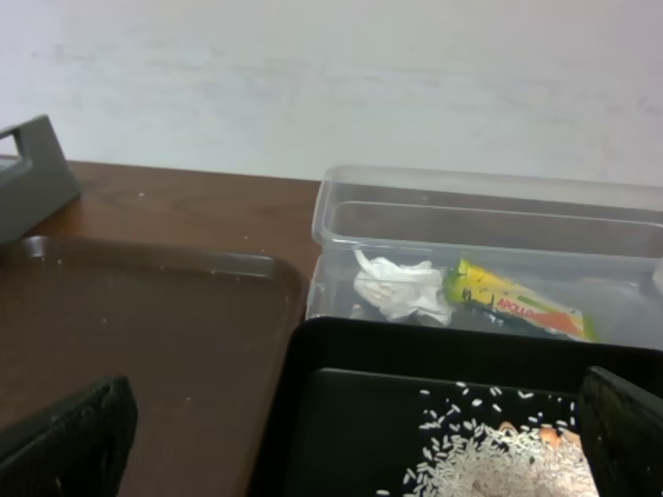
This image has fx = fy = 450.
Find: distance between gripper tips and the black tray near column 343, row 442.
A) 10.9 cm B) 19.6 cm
B
